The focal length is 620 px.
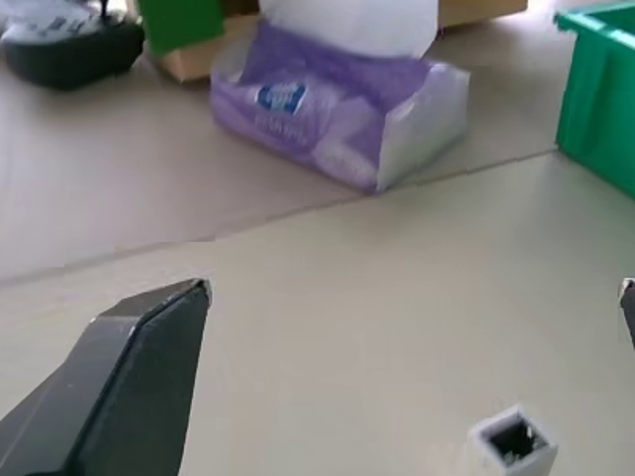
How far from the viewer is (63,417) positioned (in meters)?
0.066

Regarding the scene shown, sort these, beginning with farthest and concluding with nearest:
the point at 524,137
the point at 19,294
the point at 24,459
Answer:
the point at 524,137, the point at 19,294, the point at 24,459

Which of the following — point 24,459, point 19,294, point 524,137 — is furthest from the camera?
point 524,137

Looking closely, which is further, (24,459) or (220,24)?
(220,24)

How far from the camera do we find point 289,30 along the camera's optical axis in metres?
0.369

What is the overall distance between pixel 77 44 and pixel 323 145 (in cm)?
19.7

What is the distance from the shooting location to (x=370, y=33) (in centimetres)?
34.4

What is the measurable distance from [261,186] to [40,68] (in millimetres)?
187

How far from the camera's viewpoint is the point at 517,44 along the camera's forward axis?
487 millimetres

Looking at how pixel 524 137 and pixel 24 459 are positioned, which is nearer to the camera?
pixel 24 459

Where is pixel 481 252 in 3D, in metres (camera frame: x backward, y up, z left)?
(-0.281, -0.007, -0.076)

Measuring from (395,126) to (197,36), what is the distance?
0.178 metres

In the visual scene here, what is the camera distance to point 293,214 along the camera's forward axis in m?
0.306

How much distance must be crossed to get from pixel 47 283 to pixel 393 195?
0.166m

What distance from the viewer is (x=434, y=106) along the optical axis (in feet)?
1.063

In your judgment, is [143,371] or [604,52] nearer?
[143,371]

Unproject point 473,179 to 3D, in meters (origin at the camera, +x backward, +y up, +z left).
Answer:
(-0.332, 0.032, -0.085)

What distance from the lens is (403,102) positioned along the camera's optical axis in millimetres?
317

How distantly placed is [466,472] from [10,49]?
1.253ft

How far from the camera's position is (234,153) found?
14.05 inches

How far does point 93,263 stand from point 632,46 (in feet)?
0.886

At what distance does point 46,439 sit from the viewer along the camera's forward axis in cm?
6.3

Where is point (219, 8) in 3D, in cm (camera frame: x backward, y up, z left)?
(-42.0, 15.1, 6.4)
